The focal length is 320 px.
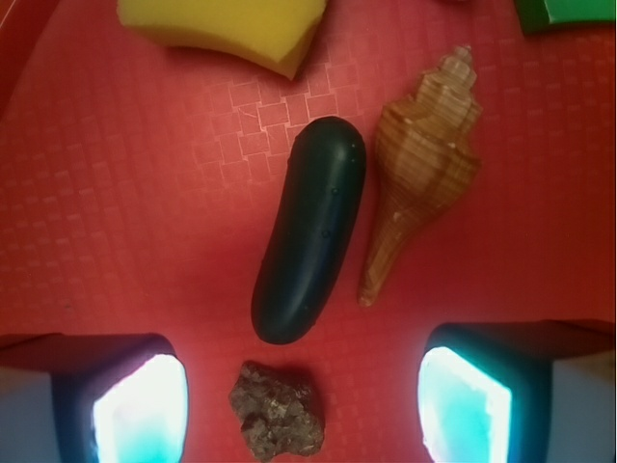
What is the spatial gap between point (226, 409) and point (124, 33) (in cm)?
14.6

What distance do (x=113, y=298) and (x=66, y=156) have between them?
5.5 centimetres

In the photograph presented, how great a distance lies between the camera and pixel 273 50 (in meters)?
0.077

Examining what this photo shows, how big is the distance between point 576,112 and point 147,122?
148 millimetres

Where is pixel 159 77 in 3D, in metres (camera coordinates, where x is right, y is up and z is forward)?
(-0.043, 0.051, 0.100)

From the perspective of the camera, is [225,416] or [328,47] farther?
[225,416]

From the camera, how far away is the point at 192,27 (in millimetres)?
76

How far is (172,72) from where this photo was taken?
100 millimetres

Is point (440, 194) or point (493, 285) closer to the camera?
point (440, 194)

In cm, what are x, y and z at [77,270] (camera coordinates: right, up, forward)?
(-8.2, -1.3, 11.8)

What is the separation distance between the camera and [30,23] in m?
0.093

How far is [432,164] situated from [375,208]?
30 millimetres

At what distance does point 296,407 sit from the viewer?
103 millimetres

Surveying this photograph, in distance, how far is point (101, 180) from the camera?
10.9cm

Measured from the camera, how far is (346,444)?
0.137 m

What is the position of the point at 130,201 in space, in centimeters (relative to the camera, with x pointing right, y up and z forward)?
(-5.7, 1.2, 11.1)

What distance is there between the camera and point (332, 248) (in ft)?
0.300

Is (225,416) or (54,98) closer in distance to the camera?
(54,98)

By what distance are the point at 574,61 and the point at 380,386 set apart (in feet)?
0.461

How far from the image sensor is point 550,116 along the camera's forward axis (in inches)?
4.00

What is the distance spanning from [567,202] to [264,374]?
12.9 centimetres
